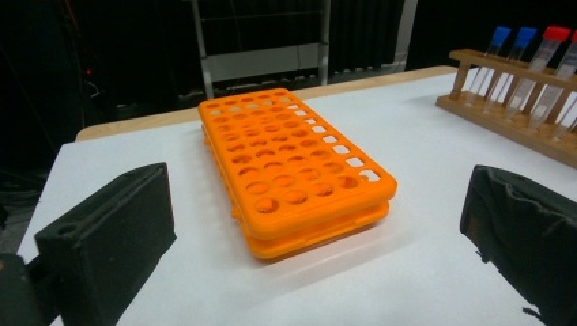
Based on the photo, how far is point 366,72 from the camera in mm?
2542

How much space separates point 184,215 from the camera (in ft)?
0.91

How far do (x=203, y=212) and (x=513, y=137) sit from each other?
392 millimetres

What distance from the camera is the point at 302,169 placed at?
254 mm

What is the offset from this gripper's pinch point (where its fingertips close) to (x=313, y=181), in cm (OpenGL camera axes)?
(1.1, -0.7, -12.6)

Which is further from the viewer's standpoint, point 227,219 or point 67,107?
point 67,107

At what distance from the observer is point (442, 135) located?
39.7 cm

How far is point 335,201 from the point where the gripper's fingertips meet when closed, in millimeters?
112

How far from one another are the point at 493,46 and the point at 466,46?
104.5 centimetres

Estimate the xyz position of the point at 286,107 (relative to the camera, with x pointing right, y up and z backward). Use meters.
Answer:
(-0.003, 0.068, -0.359)

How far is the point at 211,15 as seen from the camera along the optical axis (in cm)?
179.7

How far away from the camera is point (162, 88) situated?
162.8cm

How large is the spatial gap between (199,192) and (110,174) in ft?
0.38

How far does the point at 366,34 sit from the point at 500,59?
2222mm

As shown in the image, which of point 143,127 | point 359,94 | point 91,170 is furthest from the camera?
point 359,94

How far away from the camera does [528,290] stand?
0.223ft

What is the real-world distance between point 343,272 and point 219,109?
241 mm

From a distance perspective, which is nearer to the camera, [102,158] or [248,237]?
[248,237]

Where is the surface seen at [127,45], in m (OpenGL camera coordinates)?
(-0.875, 0.641, -1.589)

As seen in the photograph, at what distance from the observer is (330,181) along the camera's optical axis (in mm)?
238

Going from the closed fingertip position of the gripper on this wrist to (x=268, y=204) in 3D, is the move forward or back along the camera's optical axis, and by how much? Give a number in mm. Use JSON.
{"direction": "forward", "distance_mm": 110}

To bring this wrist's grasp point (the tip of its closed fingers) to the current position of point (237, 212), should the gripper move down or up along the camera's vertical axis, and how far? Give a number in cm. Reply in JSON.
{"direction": "down", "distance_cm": 3.2}

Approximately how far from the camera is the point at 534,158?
0.35m

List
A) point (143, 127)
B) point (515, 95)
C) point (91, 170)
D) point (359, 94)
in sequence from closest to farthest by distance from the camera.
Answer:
point (91, 170) < point (515, 95) < point (143, 127) < point (359, 94)

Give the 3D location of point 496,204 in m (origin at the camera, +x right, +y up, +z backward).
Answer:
(0.054, -0.011, -0.076)

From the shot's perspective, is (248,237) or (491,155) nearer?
(248,237)
